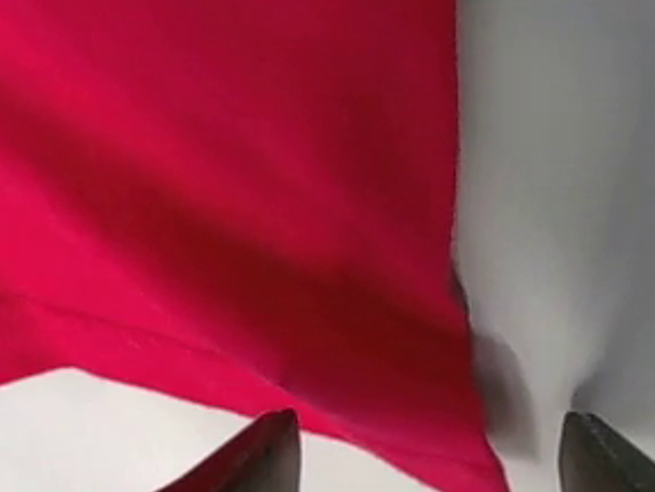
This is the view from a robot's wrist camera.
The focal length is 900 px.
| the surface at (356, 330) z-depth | 16.1 centimetres |
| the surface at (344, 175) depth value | 13.6 centimetres |
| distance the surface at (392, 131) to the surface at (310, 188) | 2.0 centimetres |
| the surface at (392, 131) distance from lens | 12.8 centimetres |
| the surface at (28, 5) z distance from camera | 14.2 centimetres |
